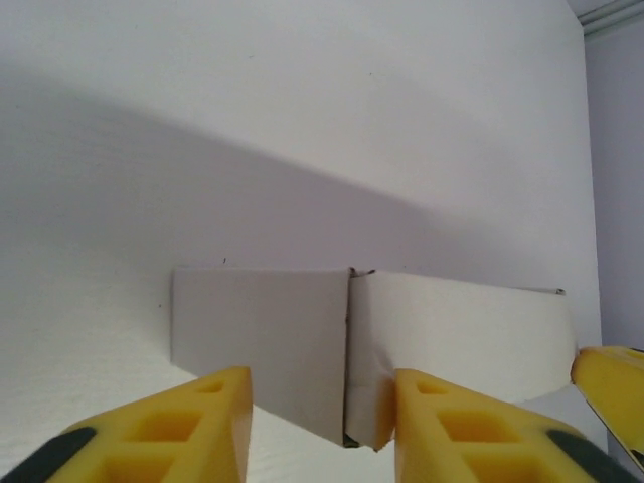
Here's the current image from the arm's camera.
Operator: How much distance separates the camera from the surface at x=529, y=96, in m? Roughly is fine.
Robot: 0.46 meters.
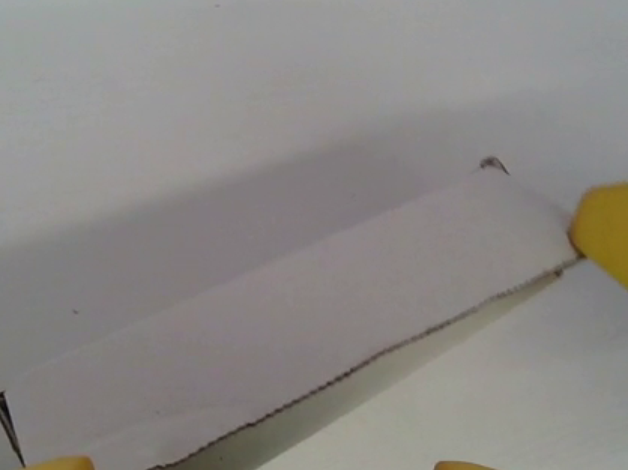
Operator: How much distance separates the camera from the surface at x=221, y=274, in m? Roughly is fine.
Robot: 0.24 meters.
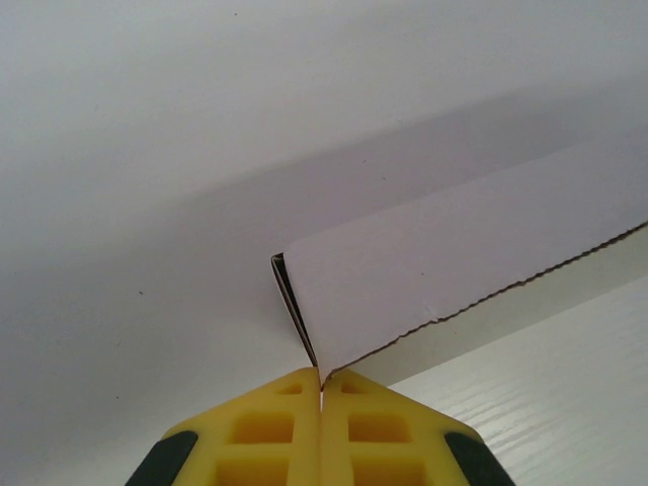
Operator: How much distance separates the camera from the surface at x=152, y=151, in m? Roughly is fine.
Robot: 0.20 meters.
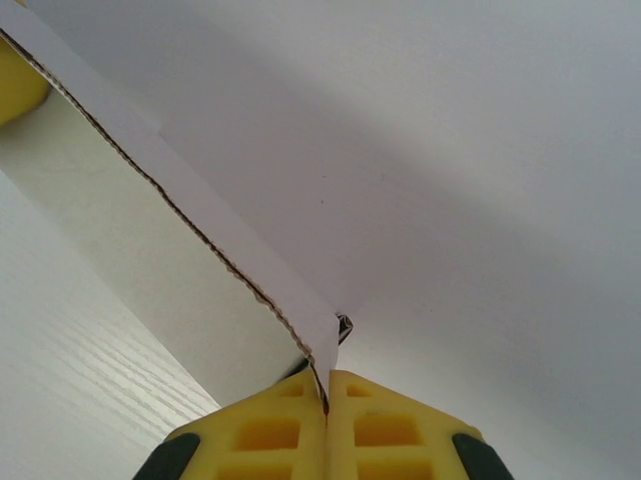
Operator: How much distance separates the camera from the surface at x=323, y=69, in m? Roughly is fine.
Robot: 0.23 meters.
